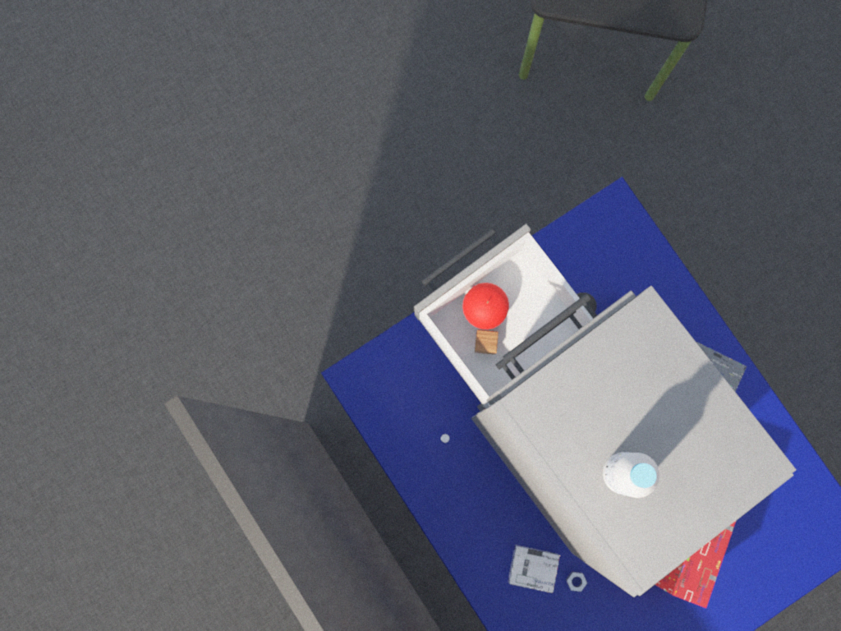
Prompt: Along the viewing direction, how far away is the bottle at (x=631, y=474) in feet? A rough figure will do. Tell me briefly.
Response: It's roughly 4 feet from the lens.

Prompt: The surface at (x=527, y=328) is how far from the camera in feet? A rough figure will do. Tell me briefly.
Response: Somewhere near 6 feet.

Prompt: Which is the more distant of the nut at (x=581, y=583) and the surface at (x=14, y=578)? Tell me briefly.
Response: It's the surface at (x=14, y=578).

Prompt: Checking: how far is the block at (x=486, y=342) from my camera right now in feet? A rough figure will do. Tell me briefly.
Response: The block at (x=486, y=342) sits about 6 feet away.

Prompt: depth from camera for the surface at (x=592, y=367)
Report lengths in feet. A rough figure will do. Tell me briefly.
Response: It's 4 feet away.

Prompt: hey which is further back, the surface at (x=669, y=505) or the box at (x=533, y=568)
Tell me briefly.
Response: The box at (x=533, y=568).

